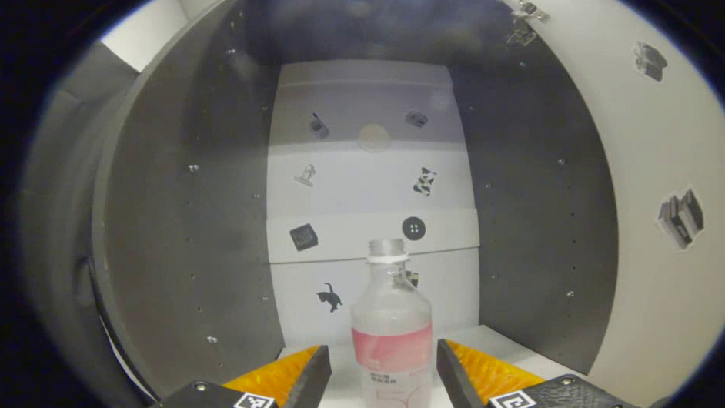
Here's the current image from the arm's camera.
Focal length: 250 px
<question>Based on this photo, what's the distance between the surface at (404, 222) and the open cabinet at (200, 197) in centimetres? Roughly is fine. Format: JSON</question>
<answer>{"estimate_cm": 31}</answer>
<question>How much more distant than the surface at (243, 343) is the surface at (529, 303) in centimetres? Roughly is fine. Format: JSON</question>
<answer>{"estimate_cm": 4}</answer>
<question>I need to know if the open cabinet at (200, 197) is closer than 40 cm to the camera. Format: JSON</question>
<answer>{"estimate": true}</answer>
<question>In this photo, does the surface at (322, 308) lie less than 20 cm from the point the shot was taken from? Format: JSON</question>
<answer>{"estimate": false}</answer>
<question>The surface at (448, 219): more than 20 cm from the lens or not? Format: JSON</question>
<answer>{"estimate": true}</answer>
